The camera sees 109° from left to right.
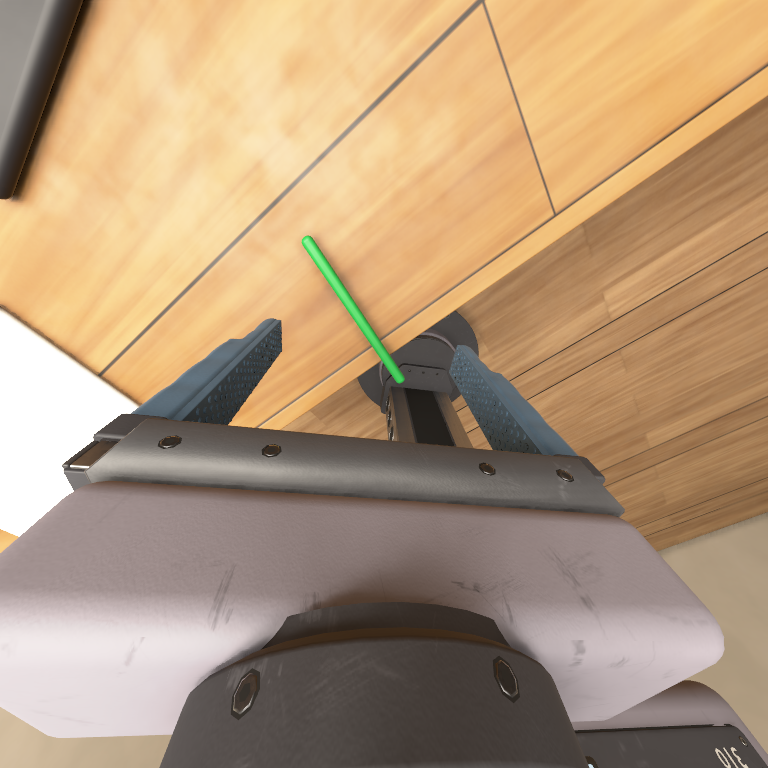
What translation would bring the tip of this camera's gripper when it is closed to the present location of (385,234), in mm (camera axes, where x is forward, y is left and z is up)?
(22, -11, 97)

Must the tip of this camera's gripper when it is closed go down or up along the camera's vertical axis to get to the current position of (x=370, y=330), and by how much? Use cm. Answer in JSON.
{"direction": "up", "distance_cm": 2.3}

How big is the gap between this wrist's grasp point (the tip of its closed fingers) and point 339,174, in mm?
133

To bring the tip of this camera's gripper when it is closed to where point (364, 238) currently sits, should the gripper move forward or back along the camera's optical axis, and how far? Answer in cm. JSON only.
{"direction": "forward", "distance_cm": 2.3}

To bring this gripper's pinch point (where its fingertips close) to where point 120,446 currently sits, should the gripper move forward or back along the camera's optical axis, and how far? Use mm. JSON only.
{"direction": "back", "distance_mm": 142}

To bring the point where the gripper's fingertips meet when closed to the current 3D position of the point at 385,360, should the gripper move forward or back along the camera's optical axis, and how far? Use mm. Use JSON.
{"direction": "forward", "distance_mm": 68}

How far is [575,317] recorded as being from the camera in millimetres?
1049

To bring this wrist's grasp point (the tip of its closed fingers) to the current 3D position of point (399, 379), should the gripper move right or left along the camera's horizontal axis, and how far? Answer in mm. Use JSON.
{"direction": "right", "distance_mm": 26}

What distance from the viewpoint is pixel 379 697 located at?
30 millimetres

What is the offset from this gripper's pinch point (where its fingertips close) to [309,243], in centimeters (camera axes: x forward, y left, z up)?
(1.4, 5.0, 8.6)

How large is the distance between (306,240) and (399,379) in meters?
0.15

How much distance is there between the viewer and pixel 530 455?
0.281 feet

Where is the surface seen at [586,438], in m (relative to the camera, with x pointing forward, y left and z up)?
(1.360, -1.005, -0.270)

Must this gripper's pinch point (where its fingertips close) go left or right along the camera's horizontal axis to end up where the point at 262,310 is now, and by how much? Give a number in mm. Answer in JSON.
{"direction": "left", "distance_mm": 102}

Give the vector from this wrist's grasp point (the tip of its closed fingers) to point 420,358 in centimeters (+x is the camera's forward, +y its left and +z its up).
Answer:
(74.0, -13.6, 6.1)

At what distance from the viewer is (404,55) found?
0.587 feet

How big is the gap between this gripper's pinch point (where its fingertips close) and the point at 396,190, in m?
0.13

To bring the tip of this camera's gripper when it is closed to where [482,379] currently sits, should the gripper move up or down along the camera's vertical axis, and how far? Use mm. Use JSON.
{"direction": "down", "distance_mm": 25}
